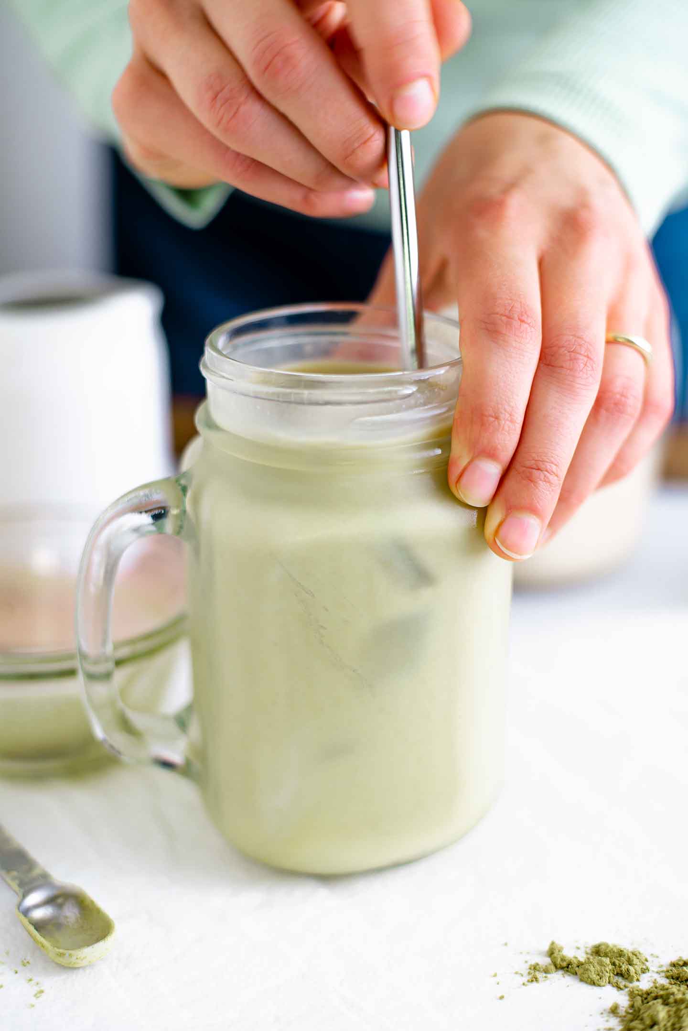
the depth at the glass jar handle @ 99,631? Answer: 16.8in
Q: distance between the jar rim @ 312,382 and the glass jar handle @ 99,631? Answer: 3.6in
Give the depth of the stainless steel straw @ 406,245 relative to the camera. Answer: 15.6in
